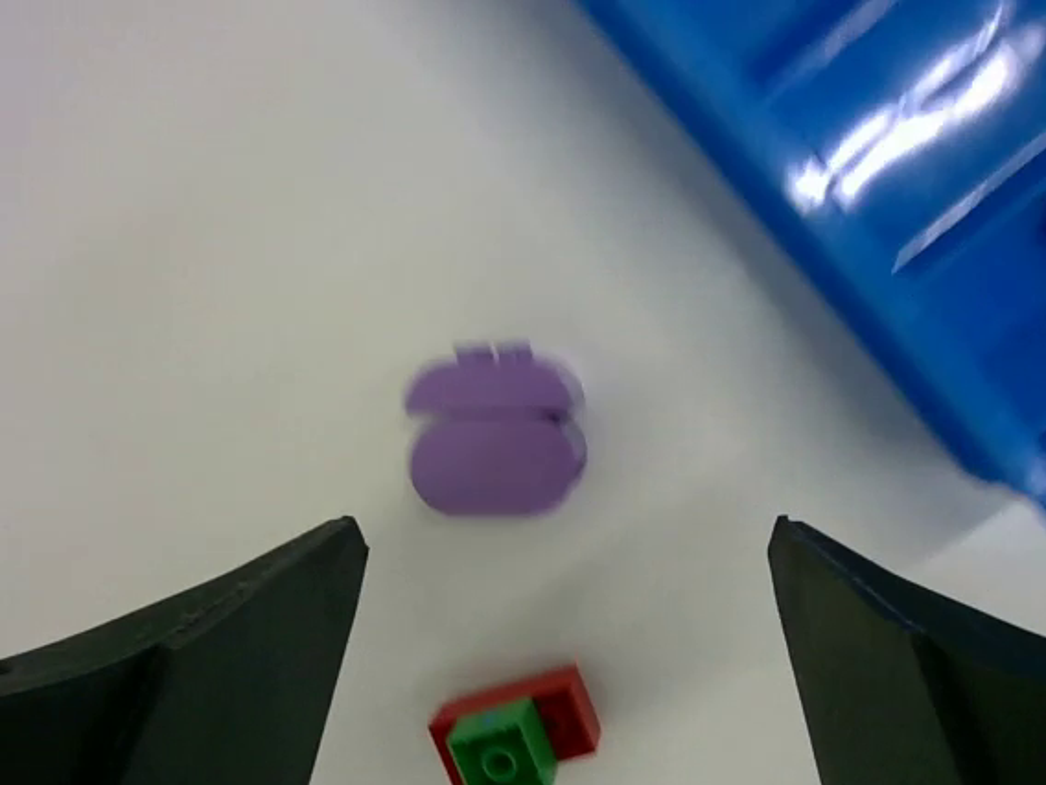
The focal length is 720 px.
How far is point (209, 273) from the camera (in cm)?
30.1
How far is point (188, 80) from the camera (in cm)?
29.0
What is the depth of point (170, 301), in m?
0.30
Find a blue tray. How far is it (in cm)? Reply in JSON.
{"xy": [914, 142], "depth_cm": 25.6}
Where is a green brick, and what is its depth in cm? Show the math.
Location: (501, 750)
Endpoints: (458, 768), (548, 741)
Size in pixels = sqrt((548 - 458)^2 + (768 - 741)^2) = 94 px
Physical size: about 3.5 cm
Distance = focal length * physical size / size in pixels = 720 * 3.5 / 94 = 26.8 cm
